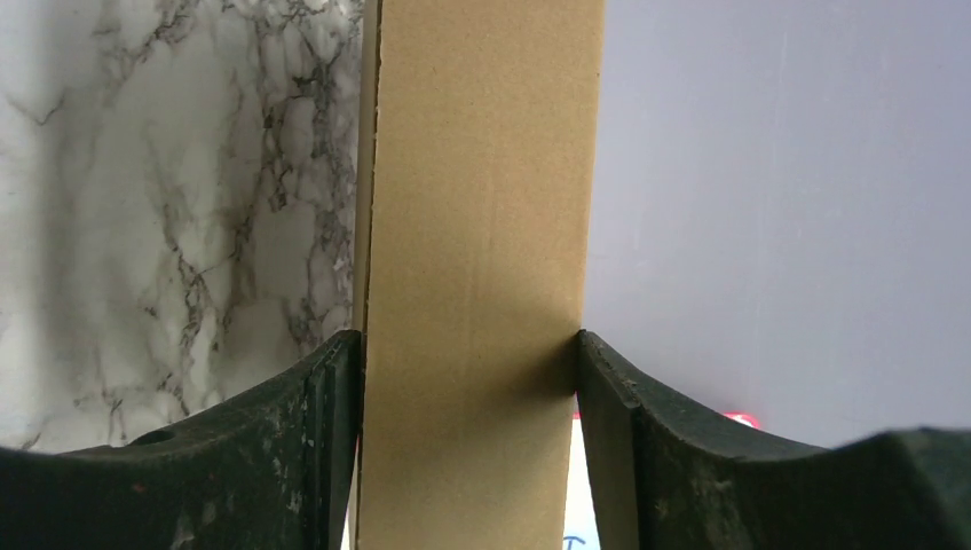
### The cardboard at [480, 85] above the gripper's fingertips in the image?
yes

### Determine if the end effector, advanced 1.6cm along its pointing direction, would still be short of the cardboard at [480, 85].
yes

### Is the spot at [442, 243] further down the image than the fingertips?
no

